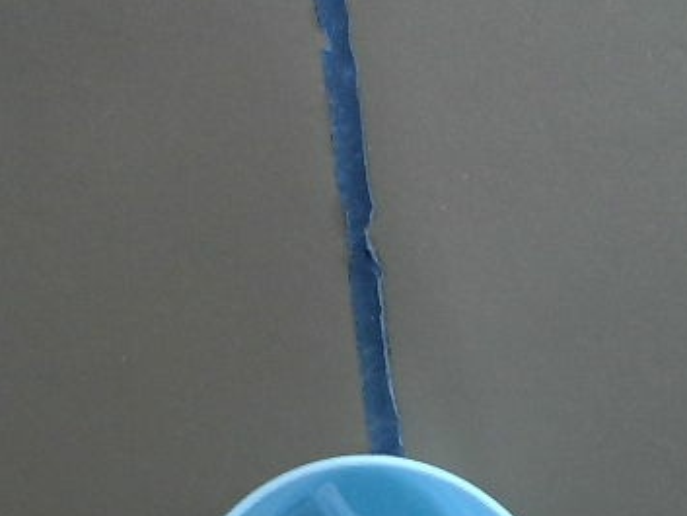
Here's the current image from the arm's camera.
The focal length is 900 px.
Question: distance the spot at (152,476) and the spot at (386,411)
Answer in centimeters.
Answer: 7.0 centimetres.

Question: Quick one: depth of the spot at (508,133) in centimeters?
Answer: 26.5 centimetres.

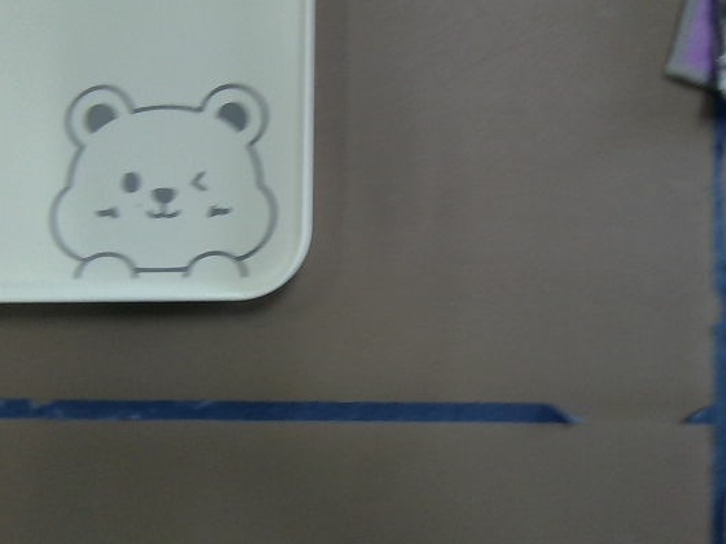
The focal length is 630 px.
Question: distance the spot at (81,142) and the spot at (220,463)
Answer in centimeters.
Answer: 17.9 centimetres.

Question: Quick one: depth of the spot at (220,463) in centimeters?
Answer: 32.1 centimetres.

